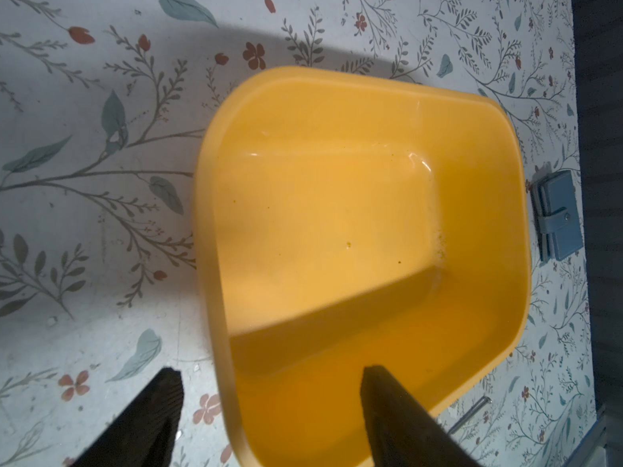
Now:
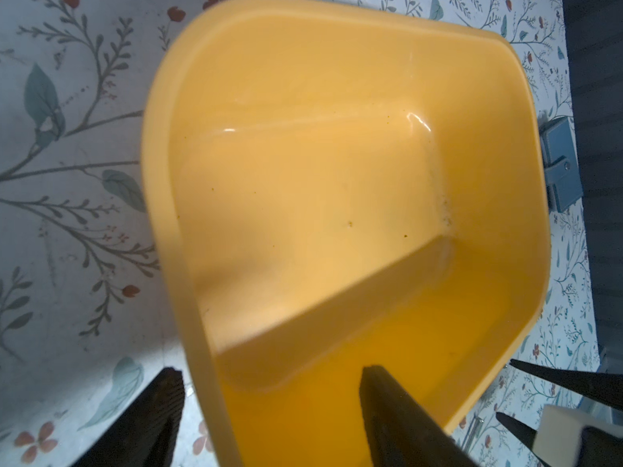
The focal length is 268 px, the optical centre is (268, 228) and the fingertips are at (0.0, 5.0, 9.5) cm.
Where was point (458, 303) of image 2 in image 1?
[442, 329]
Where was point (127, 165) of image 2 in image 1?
[169, 174]
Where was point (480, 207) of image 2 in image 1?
[470, 244]
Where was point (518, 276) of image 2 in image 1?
[499, 311]
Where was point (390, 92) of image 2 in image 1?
[394, 135]
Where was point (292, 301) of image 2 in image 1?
[291, 304]
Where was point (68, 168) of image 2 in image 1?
[125, 172]
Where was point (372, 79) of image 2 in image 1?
[377, 124]
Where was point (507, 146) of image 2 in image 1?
[496, 193]
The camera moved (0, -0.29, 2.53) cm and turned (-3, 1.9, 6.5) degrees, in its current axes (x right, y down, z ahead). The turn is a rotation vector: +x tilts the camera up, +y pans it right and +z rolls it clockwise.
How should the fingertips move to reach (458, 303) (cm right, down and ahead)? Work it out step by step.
Match in image 1: (442, 329)
Lens distortion: small
Corrected for the turn = (442, 329) rotated by (3, -1.9, -6.5) degrees = (436, 292)
Disparity in x = 436 - 458 = -22 px
Pixels from centre = 436 - 268 = 168 px
Depth = (focal length * move right - pixels from centre * move ahead) / disparity = (268 * 0 - 168 * 2.53) / (-22) = (0 - 425.04) / (-22) = -425.04 / (-22) = 19.3 cm
Right of the camera ≈ 13.7 cm
Down from the camera ≈ 5.0 cm
Offset = (right, down, depth) - fingertips = (13.7, 5.0, 19.3) - (0.0, 5.0, 9.5) = (13.7, 0.0, 9.8) cm
Would closing now pinch that exact spot? no
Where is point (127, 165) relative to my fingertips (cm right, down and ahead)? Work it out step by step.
Match in image 1: (169, 174)
Lens distortion: small
Corrected for the turn = (169, 174) rotated by (3, -1.9, -6.5) degrees = (151, 171)
Disparity in x = 151 - 127 = 24 px
Pixels from centre = 151 - 268 = -117 px
Depth = (focal length * move right - pixels from centre * move ahead) / disparity = (268 * 0 - (-117) * 2.53) / 24 = (0 - (-296.01)) / 24 = 296.01 / 24 = 12.3 cm
Right of the camera ≈ -6.5 cm
Down from the camera ≈ -2.7 cm
Offset = (right, down, depth) - fingertips = (-6.5, -2.7, 12.3) - (0.0, 5.0, 9.5) = (-6.5, -7.7, 2.8) cm
Would closing now pinch that exact spot? no
